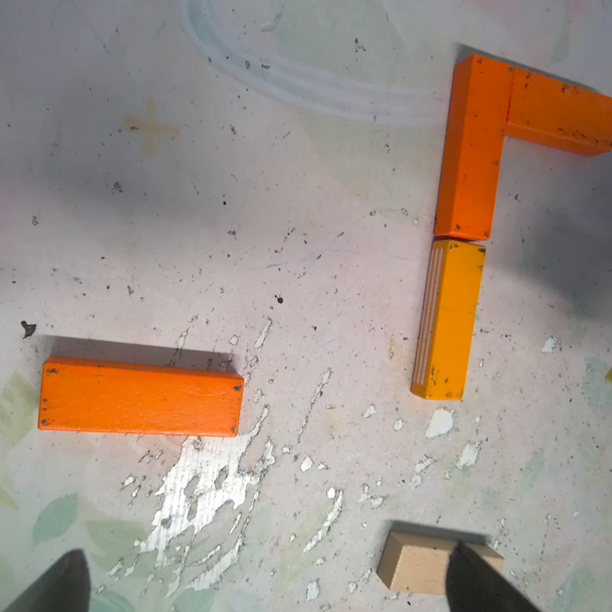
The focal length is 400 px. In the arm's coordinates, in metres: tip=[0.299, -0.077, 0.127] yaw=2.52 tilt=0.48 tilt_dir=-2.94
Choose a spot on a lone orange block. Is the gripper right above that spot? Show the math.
Lone orange block: at (140, 395)
Going straight down, the gripper lands at: (196, 416)
Error right in the image: about -0.025 m
Error up in the image: about 0.011 m
Image right, in the arm's axes = (cos(yaw), sin(yaw)) = (cos(2.52), sin(2.52)) = (-0.813, 0.582)
Image up, in the arm's axes = (-sin(yaw), cos(yaw)) = (-0.582, -0.813)
Move = error right * image right + error up * image up = -0.025 * (-0.813, 0.582) + 0.011 * (-0.582, -0.813) = (0.014, -0.023) m
Target = tip + move = (0.299, -0.077) + (0.014, -0.023) = (0.313, -0.100) m
Length of the move = sqrt(0.014^2 + (-0.023)^2) = 0.027 m
Lined up (within 0.02 m)? 0.027 >= 0.02, so no
